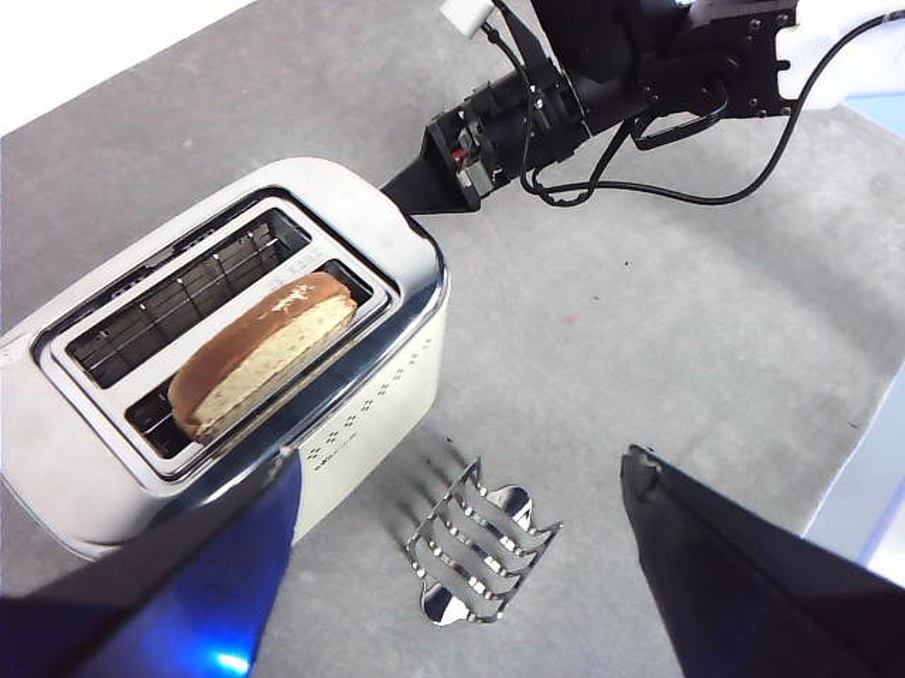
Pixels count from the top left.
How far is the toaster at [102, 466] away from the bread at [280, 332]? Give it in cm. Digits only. 11.1
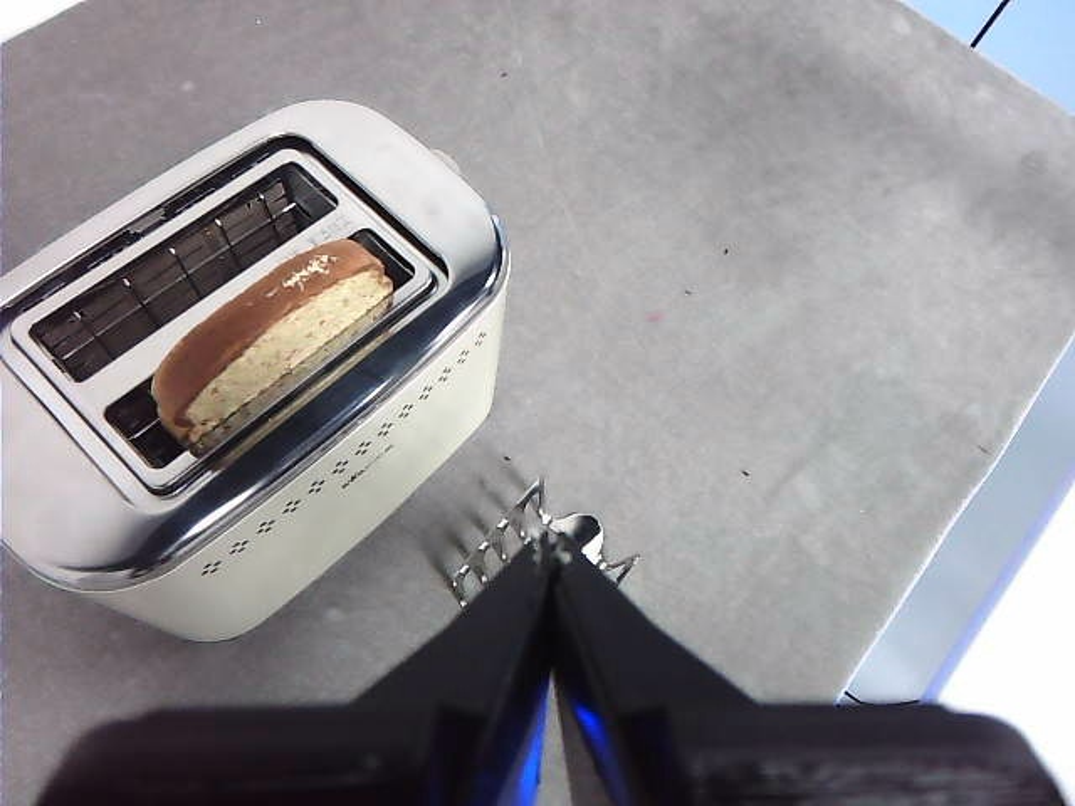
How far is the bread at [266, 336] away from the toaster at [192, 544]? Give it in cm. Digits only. 9.2
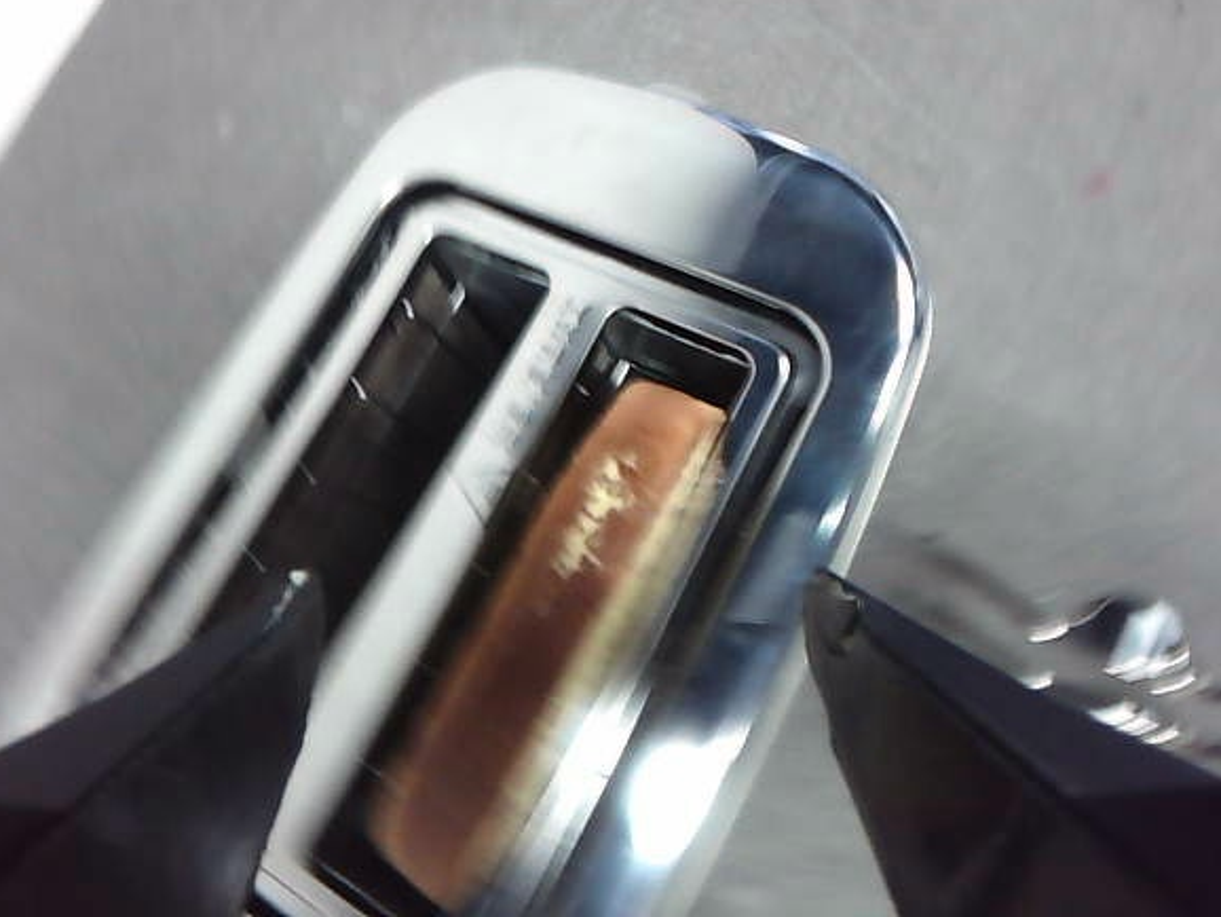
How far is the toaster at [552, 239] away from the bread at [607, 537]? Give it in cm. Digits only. 10.3
